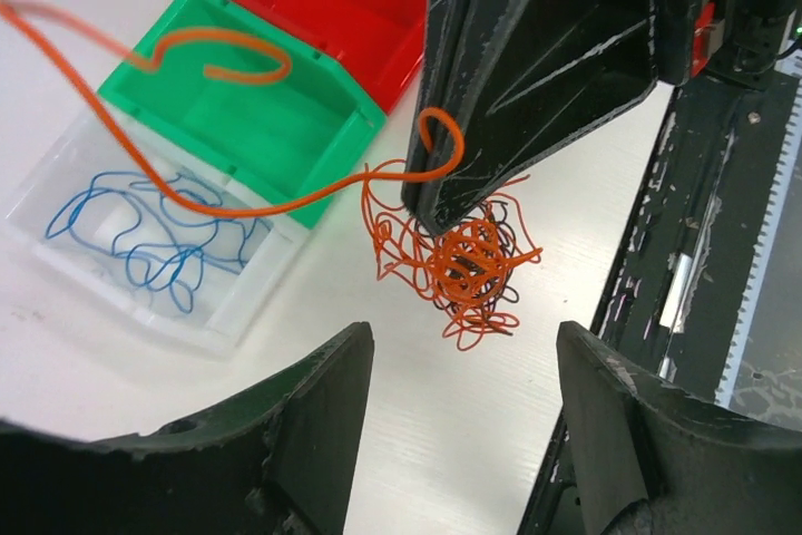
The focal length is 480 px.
depth from camera for the green bin @ (x=257, y=122)
Roughly is fine.
44cm
How far does the green bin @ (x=257, y=122) sit to either side of the jaws? Roughly is fine.
left by 19cm
How far forward along the gripper's pointing direction does the red bin @ (x=357, y=29) sit relative to the gripper's fingertips? Roughly is fine.
40cm
What lateral offset separates the red bin @ (x=357, y=29) from the gripper's fingertips? Roughly is fine.
left by 11cm
